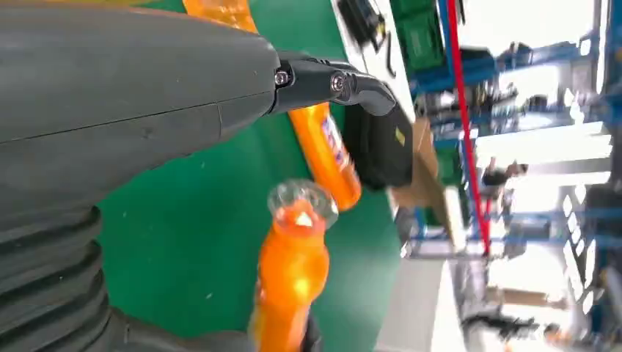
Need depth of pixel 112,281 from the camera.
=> 29.2 cm
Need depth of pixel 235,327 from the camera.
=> 40.6 cm
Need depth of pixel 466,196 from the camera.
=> 291.7 cm
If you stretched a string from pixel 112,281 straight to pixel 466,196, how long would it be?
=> 307.4 cm
